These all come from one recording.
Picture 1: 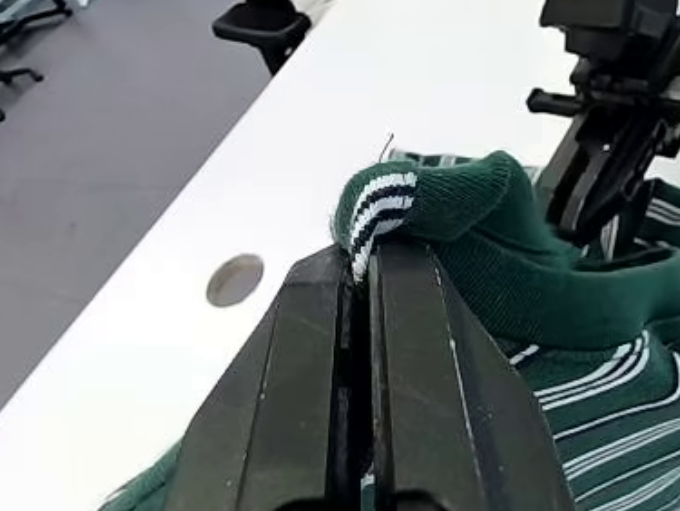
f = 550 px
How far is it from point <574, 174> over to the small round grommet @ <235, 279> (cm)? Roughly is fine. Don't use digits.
Twenty-six centimetres

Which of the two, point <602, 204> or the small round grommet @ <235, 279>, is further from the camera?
The small round grommet @ <235, 279>

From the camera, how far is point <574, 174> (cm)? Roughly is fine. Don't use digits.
Twenty-six centimetres

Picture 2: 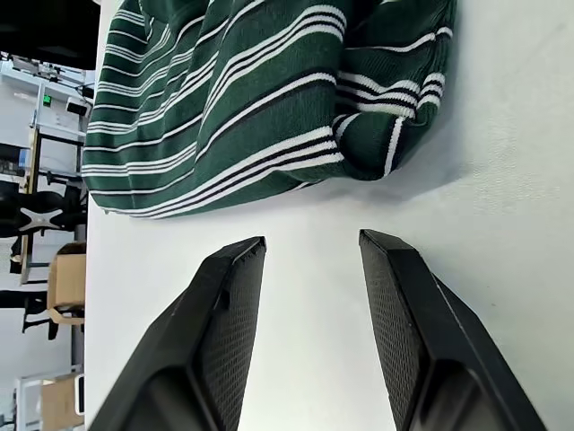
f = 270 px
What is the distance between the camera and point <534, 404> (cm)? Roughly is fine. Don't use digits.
Eight centimetres

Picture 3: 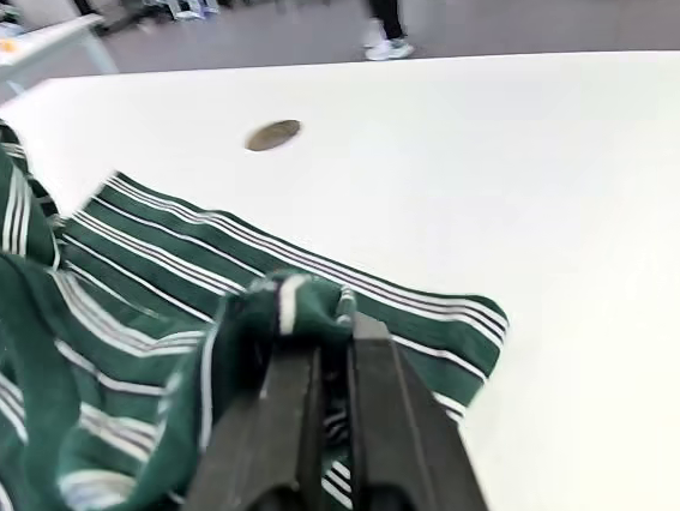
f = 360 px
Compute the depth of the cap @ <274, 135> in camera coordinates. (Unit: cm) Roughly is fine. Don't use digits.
Thirty-four centimetres

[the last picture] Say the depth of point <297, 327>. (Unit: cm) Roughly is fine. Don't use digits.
Eight centimetres

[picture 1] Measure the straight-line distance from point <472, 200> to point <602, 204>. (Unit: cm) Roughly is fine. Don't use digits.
Eighteen centimetres

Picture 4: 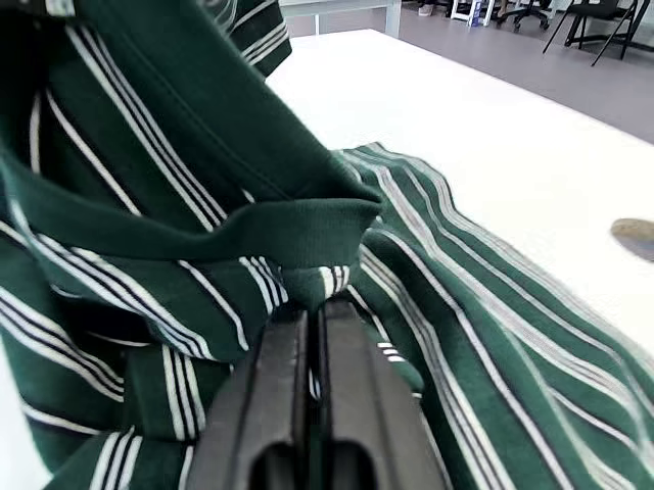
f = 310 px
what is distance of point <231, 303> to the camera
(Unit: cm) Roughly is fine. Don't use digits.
Nine centimetres

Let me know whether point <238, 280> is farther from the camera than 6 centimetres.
Yes

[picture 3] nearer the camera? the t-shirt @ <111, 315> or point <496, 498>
Point <496, 498>

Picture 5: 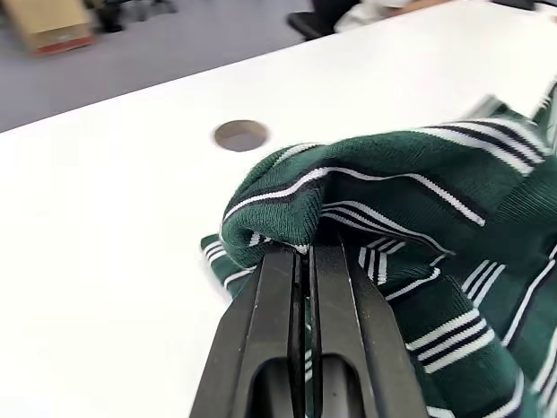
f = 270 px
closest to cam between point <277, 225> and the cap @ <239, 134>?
Point <277, 225>

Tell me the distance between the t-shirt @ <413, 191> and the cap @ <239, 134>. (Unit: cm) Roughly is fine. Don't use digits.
Twenty-three centimetres

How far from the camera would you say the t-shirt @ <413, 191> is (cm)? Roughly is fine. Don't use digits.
Eight centimetres

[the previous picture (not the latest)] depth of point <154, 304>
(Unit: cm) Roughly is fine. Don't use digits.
Eight centimetres

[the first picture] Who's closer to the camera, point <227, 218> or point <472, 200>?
Point <472, 200>

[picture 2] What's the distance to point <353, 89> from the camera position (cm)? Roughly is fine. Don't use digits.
Ten centimetres

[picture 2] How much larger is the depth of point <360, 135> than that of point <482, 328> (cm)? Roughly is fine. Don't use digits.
Three centimetres

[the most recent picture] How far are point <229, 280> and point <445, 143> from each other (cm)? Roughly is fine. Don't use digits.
Thirteen centimetres

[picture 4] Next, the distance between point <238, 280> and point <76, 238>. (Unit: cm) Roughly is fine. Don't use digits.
Four centimetres

